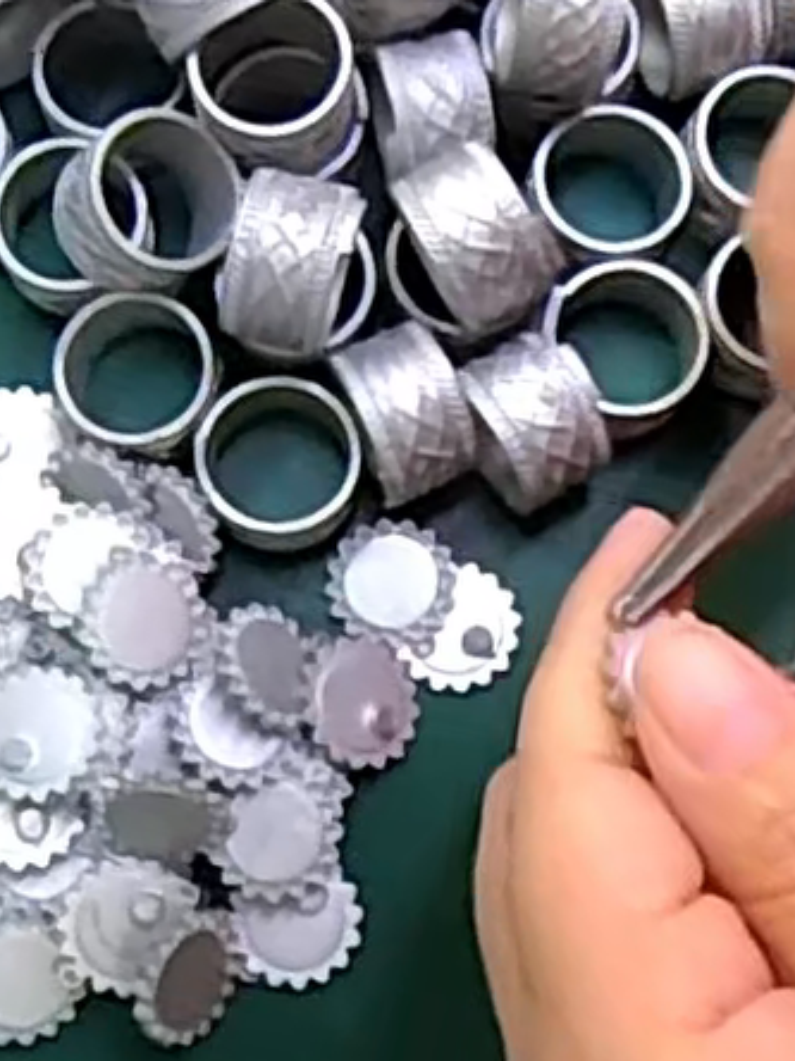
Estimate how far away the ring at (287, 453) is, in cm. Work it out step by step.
Edges: (278, 375), (278, 553)
Actual size ≈ 3.0 cm
Size in the image = 553 - 375 = 178 px
Focal length ≈ 1600 px
Depth = focal length * actual size / size in the image = 1600 * 3.0 / 178 = 27.0 cm
